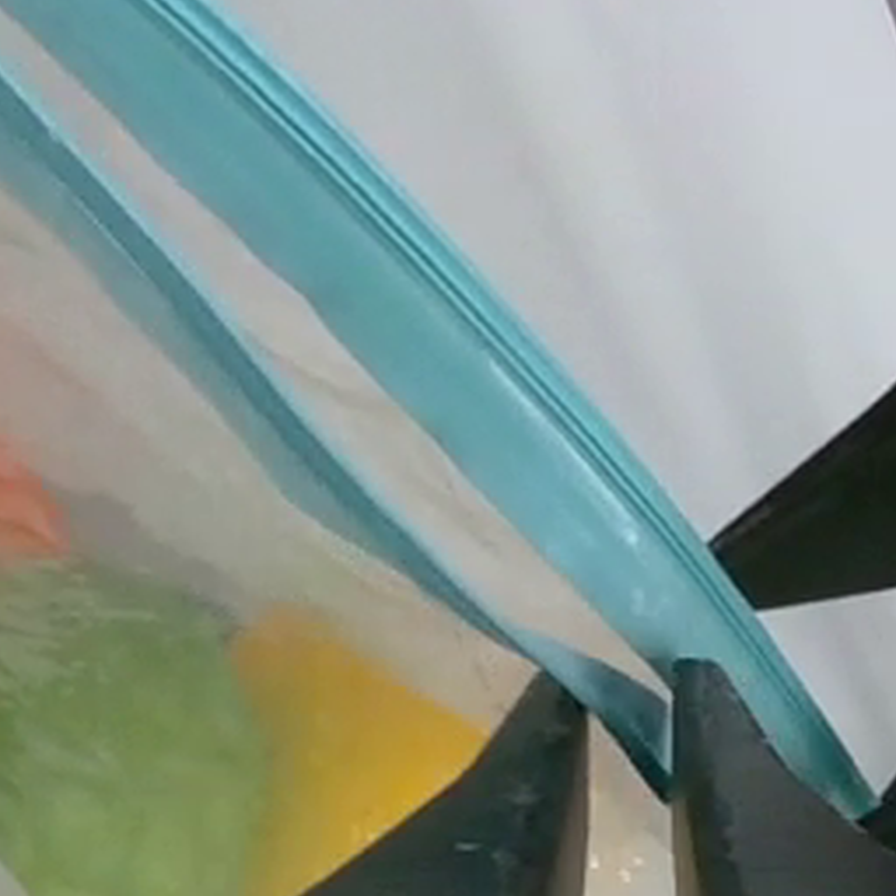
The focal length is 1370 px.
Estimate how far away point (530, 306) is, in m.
0.477
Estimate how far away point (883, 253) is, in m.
0.669
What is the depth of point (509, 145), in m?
0.480
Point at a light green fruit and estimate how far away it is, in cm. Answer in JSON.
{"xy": [57, 708], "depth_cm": 23.0}
